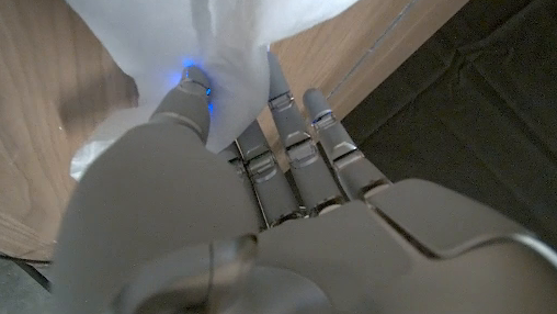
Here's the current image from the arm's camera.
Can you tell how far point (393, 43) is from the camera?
Approximately 16.7 in.
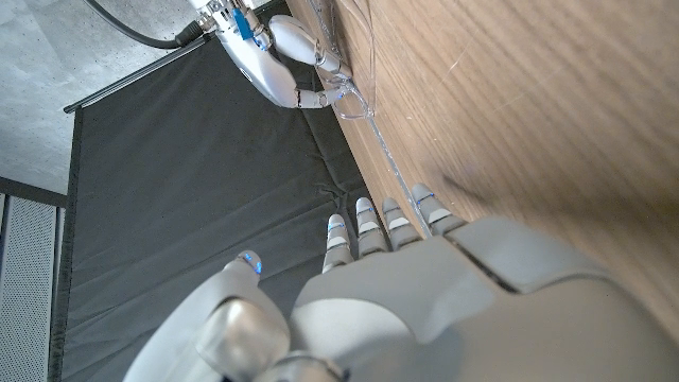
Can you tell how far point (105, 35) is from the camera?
Approximately 33.6 in.
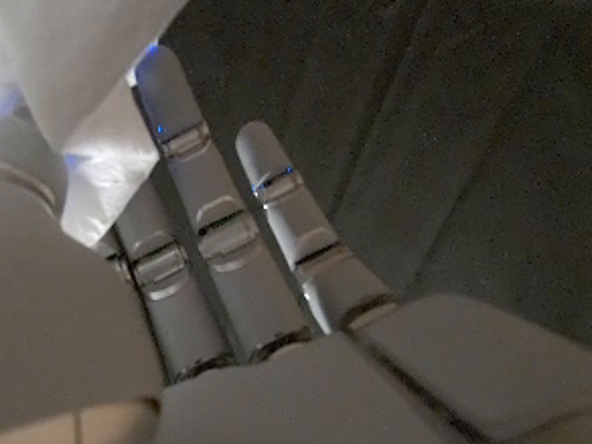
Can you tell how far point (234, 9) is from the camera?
Approximately 24.0 in.
